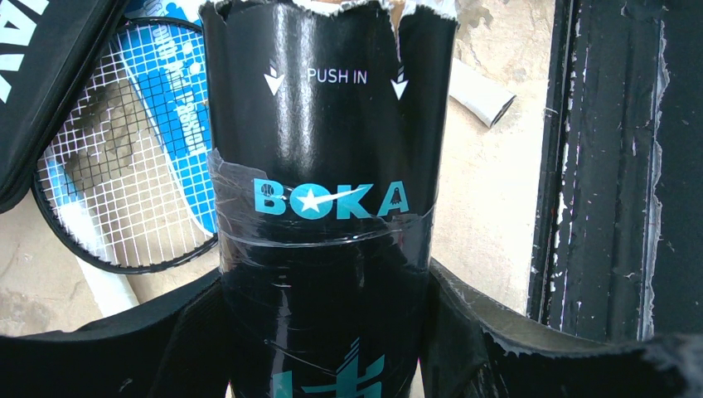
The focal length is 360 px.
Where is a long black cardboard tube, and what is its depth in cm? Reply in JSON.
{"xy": [328, 95], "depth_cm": 7.0}
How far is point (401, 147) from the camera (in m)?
0.079
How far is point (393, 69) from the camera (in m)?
0.072
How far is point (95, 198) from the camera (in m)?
0.301
